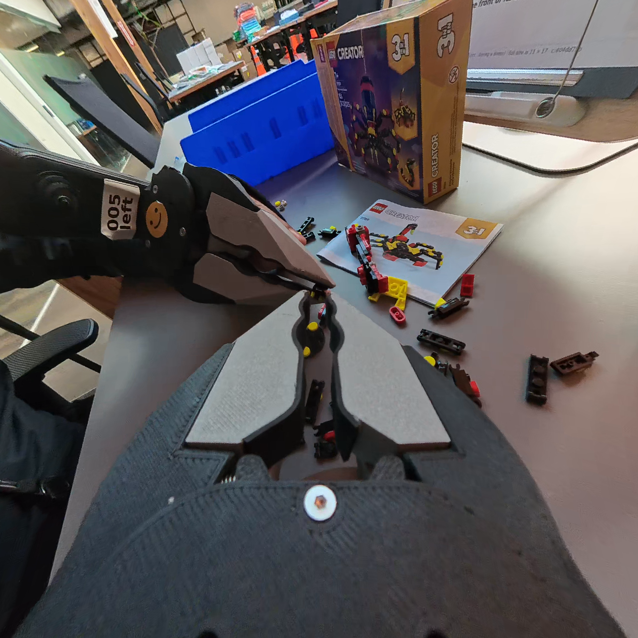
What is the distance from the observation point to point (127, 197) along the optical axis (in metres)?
0.187

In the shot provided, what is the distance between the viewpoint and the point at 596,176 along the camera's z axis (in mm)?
232

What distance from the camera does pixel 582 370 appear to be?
0.146 m

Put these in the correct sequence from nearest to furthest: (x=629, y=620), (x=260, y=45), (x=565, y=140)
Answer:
(x=629, y=620), (x=565, y=140), (x=260, y=45)

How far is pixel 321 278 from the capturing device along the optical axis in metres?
0.154

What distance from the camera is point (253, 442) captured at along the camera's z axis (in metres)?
0.064

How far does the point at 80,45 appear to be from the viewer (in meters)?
4.862

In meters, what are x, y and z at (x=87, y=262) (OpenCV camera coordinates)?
(-0.293, -0.072, 0.339)

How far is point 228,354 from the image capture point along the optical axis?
9.1cm

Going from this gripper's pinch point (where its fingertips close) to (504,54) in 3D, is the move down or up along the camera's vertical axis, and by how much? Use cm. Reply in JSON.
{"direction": "up", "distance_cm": 20.3}

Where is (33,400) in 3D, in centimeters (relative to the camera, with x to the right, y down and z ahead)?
(-48.9, 13.9, 45.8)

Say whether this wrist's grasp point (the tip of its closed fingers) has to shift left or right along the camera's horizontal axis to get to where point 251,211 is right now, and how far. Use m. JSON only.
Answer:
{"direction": "left", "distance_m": 0.041}

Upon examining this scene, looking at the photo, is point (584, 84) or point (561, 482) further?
point (584, 84)

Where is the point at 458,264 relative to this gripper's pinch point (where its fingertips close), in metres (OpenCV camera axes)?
(0.114, -0.031, 0.064)

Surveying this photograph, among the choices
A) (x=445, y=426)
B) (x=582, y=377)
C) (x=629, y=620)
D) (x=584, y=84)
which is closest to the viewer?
(x=445, y=426)

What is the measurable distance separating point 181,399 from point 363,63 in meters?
0.323

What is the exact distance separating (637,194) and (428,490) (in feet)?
0.992

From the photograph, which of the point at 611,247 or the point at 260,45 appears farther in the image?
the point at 260,45

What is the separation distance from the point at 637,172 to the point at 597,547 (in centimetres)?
28.3

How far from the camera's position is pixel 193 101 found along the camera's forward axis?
8.630 ft

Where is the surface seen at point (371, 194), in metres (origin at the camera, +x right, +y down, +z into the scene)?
(0.064, -0.153, 0.329)

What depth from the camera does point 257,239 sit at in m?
0.163

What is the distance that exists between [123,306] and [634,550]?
0.462m

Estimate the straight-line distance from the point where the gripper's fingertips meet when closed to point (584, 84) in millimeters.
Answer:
231

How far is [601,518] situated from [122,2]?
319.30 inches

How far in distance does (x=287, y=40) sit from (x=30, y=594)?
18.760ft

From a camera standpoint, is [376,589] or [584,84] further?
[584,84]
